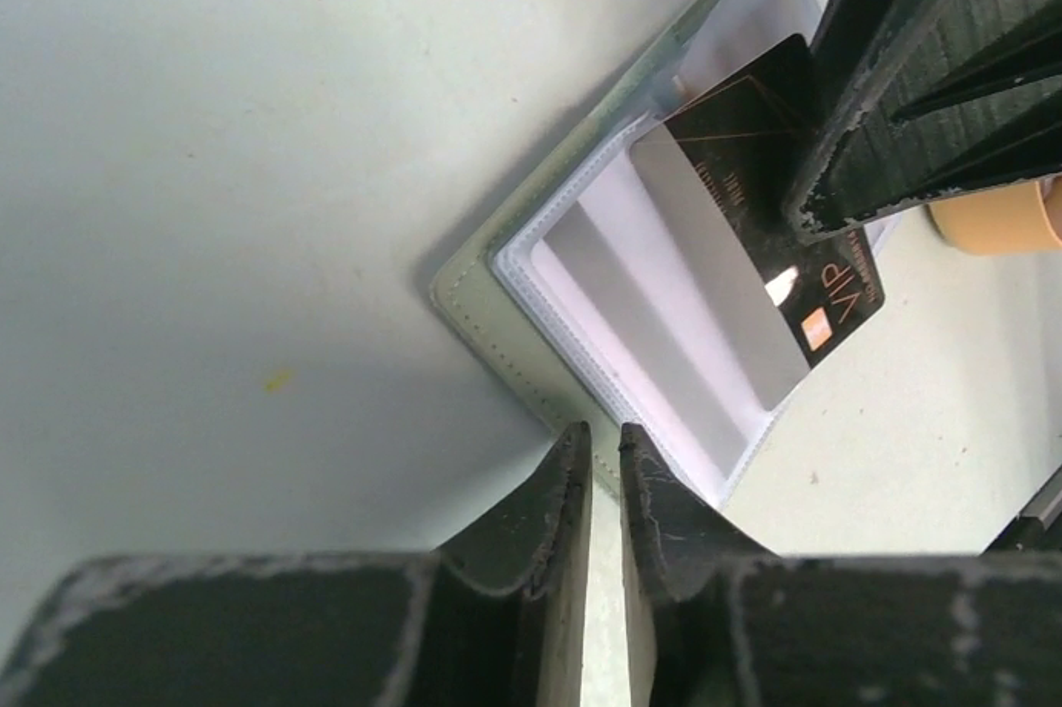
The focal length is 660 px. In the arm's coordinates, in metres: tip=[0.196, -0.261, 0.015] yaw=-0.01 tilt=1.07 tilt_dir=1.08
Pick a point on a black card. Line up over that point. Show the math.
Black card: at (740, 131)
Going straight down, the gripper lands at: (574, 434)
Gap right in the image ≈ 0.034 m
Gap up in the image ≈ 0.074 m
Image right, in the arm's axes = (cos(yaw), sin(yaw)) = (cos(-0.01), sin(-0.01)) = (1.000, -0.010)
Image up, in the arm's axes = (-sin(yaw), cos(yaw)) = (0.010, 1.000)
Move = gap right * image right + gap up * image up = 0.034 * (1.000, -0.010) + 0.074 * (0.010, 1.000) = (0.035, 0.074) m
Target = tip + move = (0.196, -0.261) + (0.035, 0.074) = (0.231, -0.187) m
Length of the move = sqrt(0.035^2 + 0.074^2) = 0.082 m
Lined up to begin with (within 0.02 m)? 0.082 >= 0.02, so no
